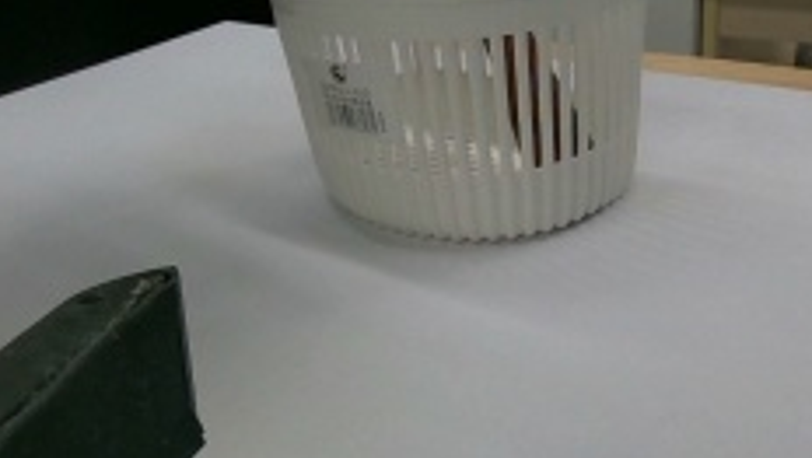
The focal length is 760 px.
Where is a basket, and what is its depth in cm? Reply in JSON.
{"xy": [467, 78], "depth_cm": 26.1}
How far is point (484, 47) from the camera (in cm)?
25.4
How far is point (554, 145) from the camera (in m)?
0.28
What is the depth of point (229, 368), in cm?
24.7
